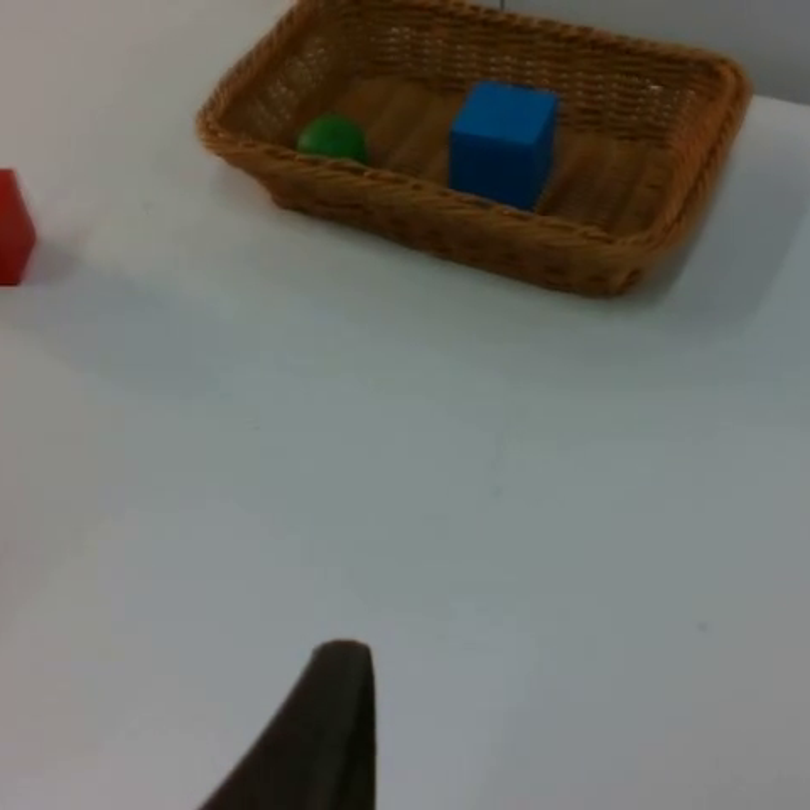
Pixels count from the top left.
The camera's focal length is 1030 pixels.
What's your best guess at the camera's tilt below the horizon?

47 deg.

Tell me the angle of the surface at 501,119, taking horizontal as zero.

1 deg.

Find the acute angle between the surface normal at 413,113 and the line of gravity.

1 deg.

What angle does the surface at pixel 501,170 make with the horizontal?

89 deg.

